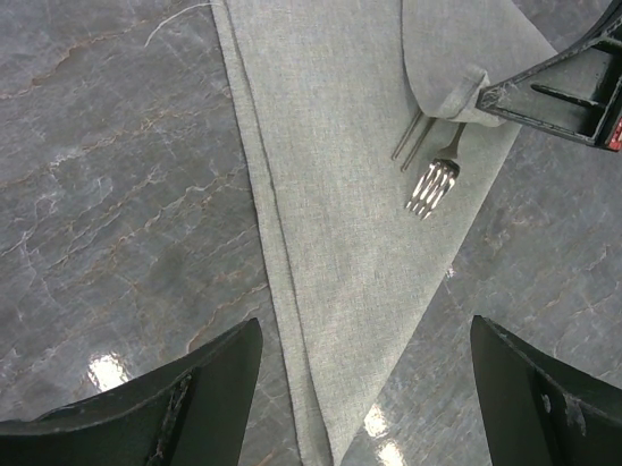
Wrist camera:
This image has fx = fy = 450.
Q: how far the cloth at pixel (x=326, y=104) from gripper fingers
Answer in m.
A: Approximately 0.256 m.
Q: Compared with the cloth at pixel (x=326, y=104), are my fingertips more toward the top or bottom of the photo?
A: Bottom.
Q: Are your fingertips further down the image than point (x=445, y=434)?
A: No.
